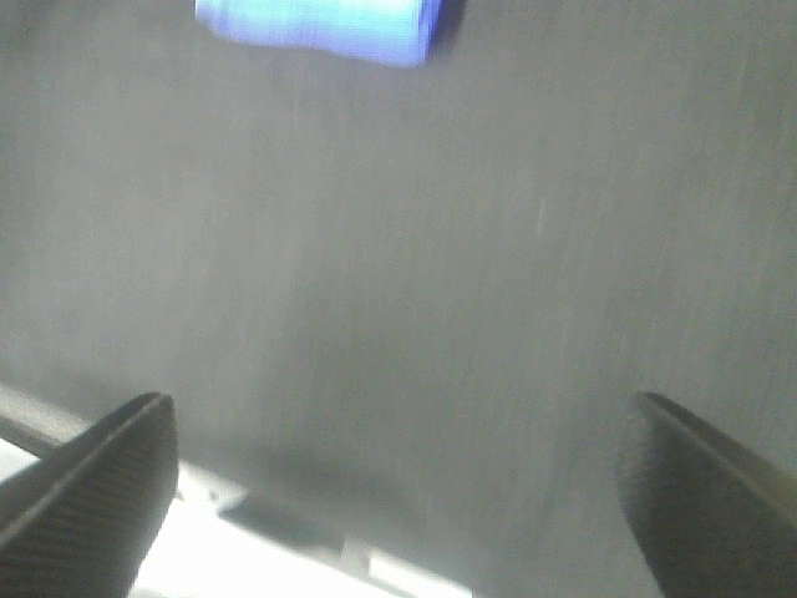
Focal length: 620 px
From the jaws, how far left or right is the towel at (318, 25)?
4.9cm left.

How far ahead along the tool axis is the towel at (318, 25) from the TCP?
Approx. 37.4cm.

